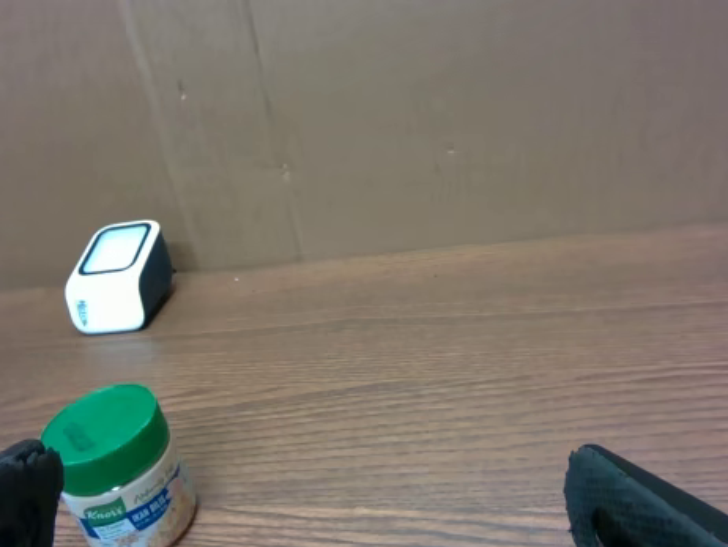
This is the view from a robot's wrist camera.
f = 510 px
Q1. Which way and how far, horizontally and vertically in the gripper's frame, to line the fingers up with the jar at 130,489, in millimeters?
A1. It's 105 millimeters to the left and 144 millimeters down.

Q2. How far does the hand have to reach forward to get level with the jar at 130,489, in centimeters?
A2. About 13.0 centimeters.

